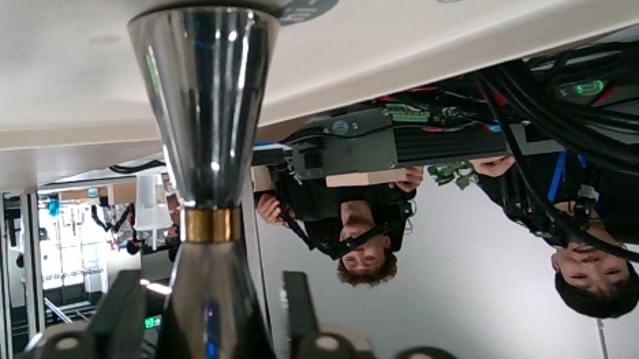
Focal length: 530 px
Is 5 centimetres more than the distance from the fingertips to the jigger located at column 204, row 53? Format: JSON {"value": false}
